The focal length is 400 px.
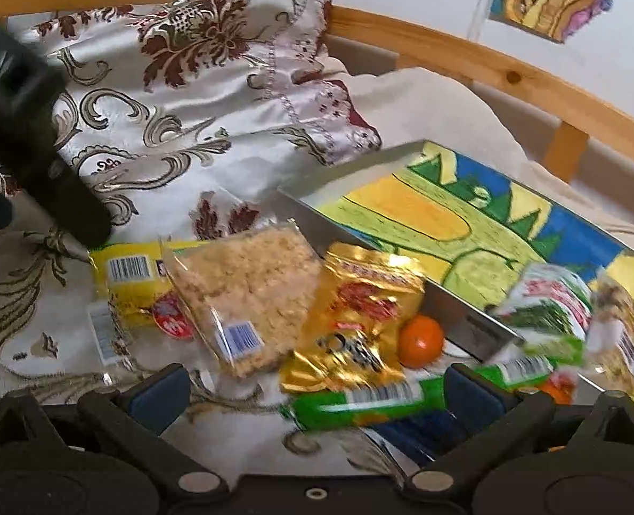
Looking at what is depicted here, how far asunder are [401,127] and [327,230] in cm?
24.0

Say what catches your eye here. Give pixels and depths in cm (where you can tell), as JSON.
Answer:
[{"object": "gold packet", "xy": [360, 320], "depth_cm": 21.5}, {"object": "metal tray", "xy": [355, 171], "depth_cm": 38.6}, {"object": "orange fruit", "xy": [422, 341], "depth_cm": 22.6}, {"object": "wooden bed rail", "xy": [526, 80], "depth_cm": 45.4}, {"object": "green stick pack", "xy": [366, 402], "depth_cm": 17.5}, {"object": "clear rice-crisp pack", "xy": [254, 288]}]

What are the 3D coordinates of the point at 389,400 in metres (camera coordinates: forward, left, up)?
(0.175, -0.034, -0.066)

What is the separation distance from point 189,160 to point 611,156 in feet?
1.73

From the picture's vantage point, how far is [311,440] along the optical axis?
16.4 cm

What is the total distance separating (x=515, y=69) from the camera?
0.46m

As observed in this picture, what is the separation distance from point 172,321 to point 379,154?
11.43 inches

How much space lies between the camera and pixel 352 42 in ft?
1.93

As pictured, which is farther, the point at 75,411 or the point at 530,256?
the point at 530,256

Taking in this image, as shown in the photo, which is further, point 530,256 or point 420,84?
point 420,84

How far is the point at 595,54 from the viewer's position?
0.42 m

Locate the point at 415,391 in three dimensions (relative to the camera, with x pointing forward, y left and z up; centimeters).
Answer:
(17.7, -4.7, -6.3)

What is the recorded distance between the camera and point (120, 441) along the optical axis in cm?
6.3

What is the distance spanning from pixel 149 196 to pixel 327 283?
0.13m

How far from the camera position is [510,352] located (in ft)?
0.65

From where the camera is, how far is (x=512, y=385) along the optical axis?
0.18 meters

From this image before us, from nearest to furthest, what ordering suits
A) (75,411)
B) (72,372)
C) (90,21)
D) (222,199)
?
1. (75,411)
2. (72,372)
3. (222,199)
4. (90,21)

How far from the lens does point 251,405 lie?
0.18 meters
